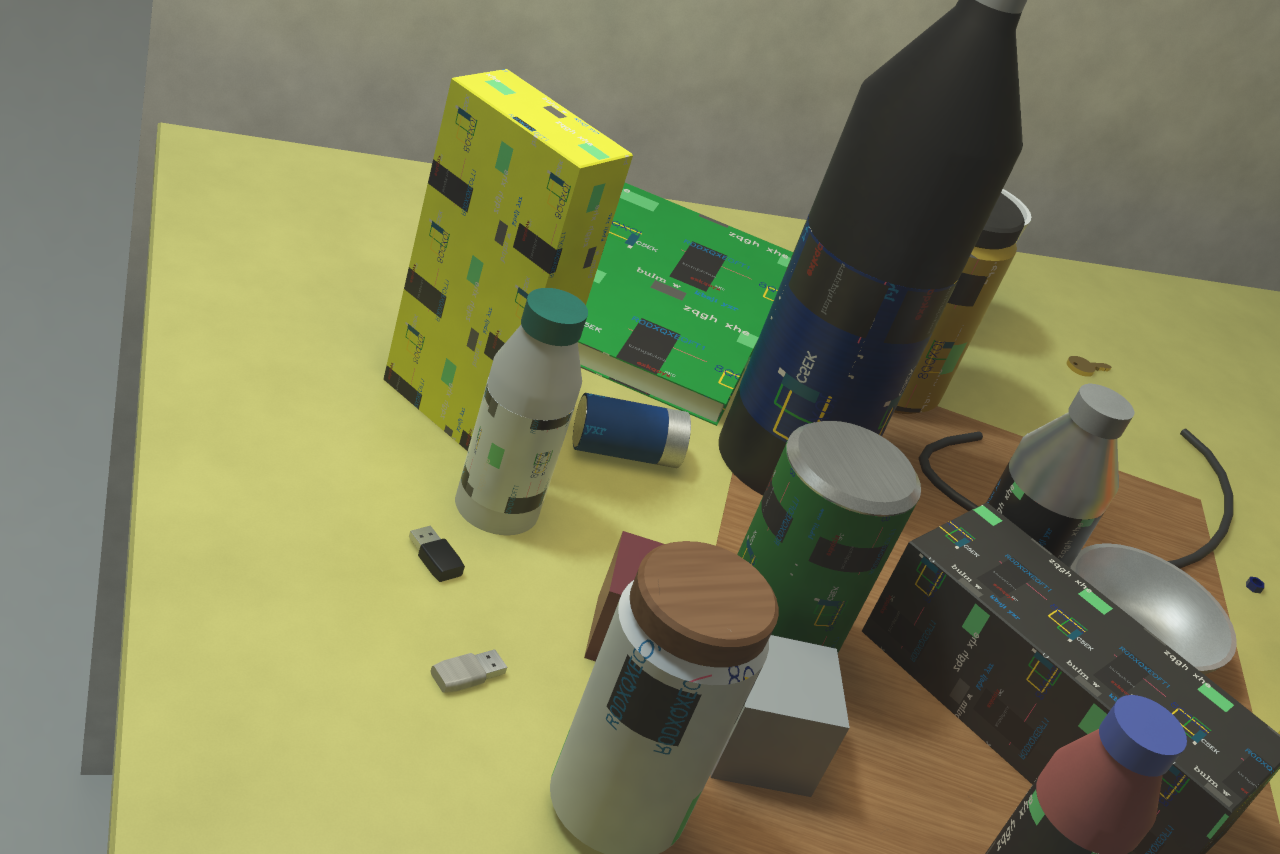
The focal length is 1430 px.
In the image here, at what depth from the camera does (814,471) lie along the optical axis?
0.65 meters

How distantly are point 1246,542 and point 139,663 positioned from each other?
2.294 ft

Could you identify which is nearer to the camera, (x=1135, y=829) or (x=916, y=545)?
(x=1135, y=829)

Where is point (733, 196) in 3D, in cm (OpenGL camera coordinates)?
(8.1, 19.9, -124.1)

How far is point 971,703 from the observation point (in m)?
0.72

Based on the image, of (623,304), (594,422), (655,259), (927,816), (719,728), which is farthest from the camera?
(655,259)

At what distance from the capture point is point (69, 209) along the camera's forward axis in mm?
2340

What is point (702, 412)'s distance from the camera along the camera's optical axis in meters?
0.88

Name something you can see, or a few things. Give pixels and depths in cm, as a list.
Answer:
- plug [467, 670]: 65.0 cm
- book [678, 304]: 94.3 cm

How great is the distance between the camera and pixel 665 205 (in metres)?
1.05

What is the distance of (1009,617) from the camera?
69.5 cm

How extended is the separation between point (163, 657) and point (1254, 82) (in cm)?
109.1

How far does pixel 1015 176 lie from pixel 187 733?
94.8 centimetres

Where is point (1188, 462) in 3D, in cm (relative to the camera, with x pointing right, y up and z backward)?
(38.6, -2.5, -100.8)

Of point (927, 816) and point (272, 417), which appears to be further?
point (272, 417)

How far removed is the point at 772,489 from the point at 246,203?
1.441 ft

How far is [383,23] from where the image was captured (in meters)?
1.07

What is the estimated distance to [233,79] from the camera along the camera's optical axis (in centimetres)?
107.6
